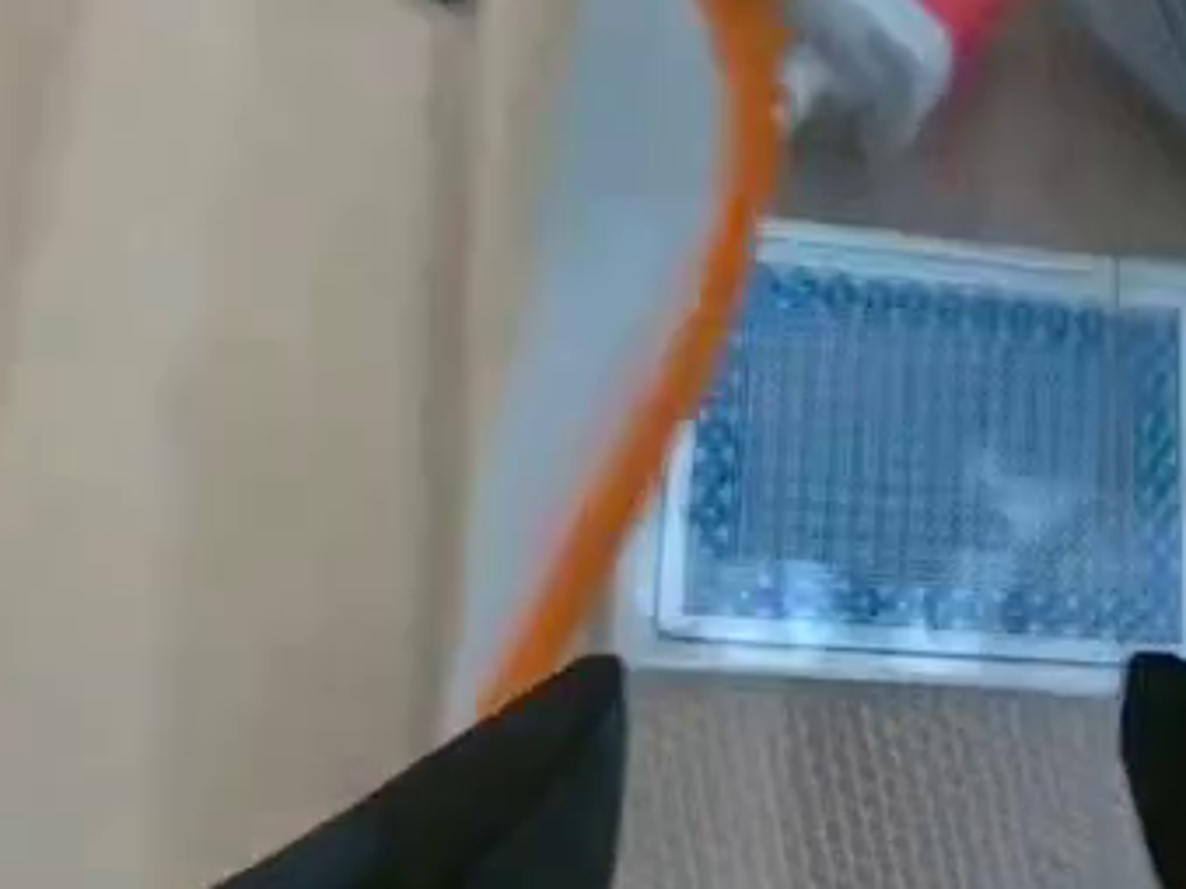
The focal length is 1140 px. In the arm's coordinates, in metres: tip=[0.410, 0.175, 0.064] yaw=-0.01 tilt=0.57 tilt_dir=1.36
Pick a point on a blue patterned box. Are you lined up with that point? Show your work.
Blue patterned box: at (949, 491)
Spot straight below the gripper: (772, 703)
Gap right in the image ≈ 0.029 m
Gap up in the image ≈ 0.033 m
Image right, in the arm's axes = (cos(yaw), sin(yaw)) = (cos(-0.01), sin(-0.01)) = (1.000, -0.010)
Image up, in the arm's axes = (-sin(yaw), cos(yaw)) = (0.010, 1.000)
Move = gap right × image right + gap up × image up = 0.029 × (1.000, -0.010) + 0.033 × (0.010, 1.000) = (0.029, 0.033) m
New position = tip + move = (0.410, 0.175) + (0.029, 0.033) = (0.439, 0.208) m
Length of the move = √(0.029² + 0.033²) = 0.044 m
Lined up (within 0.02 m)? 0.044 ≥ 0.02, so no
